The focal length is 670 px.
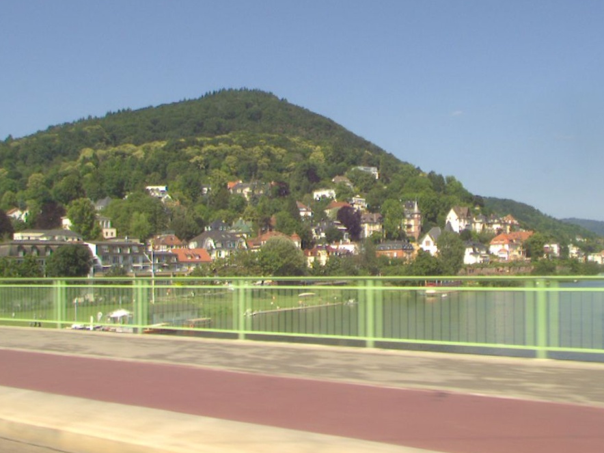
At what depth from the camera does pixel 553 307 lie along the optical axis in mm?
8530

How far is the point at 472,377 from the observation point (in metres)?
7.59

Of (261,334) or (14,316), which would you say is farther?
(14,316)

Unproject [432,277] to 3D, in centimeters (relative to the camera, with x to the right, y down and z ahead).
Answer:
(186, 70, 951)

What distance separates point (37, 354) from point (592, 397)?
7.86 meters

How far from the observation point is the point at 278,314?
11072 mm

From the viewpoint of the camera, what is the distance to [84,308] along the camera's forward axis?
13635 mm

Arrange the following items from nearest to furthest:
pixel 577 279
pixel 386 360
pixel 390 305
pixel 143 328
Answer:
pixel 577 279, pixel 386 360, pixel 390 305, pixel 143 328

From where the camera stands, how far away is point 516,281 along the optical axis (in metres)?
8.84

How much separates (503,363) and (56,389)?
5.49 meters

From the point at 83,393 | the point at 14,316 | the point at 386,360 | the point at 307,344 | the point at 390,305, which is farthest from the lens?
the point at 14,316

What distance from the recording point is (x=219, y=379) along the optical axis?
25.7 feet

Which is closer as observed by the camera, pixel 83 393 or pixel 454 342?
pixel 83 393

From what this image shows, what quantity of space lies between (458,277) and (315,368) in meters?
2.41

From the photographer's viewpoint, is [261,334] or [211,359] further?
[261,334]

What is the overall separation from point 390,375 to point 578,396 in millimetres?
2156

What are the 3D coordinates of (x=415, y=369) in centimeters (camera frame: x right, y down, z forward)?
(141, 171, 822)

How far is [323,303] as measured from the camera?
1049cm

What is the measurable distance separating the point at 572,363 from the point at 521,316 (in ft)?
2.80

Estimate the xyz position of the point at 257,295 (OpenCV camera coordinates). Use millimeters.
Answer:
(-757, 1121, 11283)

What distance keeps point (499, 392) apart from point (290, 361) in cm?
308

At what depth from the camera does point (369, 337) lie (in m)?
10.0

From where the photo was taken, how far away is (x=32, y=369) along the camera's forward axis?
8854 mm
